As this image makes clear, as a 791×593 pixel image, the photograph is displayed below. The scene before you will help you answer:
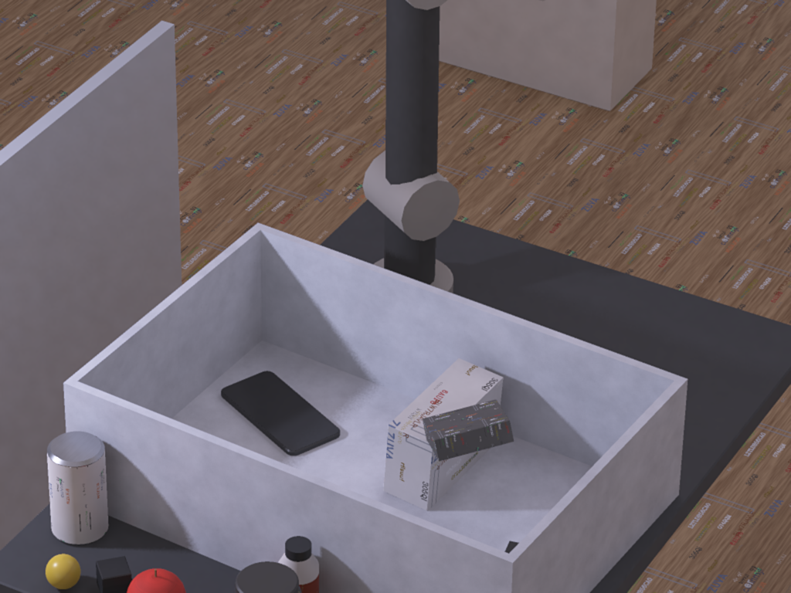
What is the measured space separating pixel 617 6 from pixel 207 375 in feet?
6.190

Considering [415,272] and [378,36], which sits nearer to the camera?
[415,272]

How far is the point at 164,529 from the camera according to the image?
12.715 feet

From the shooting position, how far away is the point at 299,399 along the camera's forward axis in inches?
161.13

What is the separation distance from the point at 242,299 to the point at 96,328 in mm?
512

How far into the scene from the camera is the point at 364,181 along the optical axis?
4210 millimetres

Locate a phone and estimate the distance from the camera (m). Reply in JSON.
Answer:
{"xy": [280, 413], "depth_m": 4.069}

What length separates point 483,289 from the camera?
4.312 metres

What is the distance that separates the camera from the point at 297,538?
3735 mm

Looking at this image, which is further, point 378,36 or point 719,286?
point 378,36

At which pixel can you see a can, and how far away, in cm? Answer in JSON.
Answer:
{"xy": [77, 488], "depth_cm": 382.0}

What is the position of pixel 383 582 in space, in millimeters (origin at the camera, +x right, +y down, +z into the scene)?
(-13, 318, 3716)

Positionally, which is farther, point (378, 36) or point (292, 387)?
point (378, 36)

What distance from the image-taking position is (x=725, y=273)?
5500 mm

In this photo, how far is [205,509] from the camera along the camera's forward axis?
3.819 metres

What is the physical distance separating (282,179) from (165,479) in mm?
1932

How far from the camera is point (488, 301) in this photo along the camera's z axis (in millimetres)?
4291

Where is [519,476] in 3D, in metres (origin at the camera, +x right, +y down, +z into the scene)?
(0.148, 0.215, 3.985)

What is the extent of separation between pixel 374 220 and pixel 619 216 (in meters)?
1.261
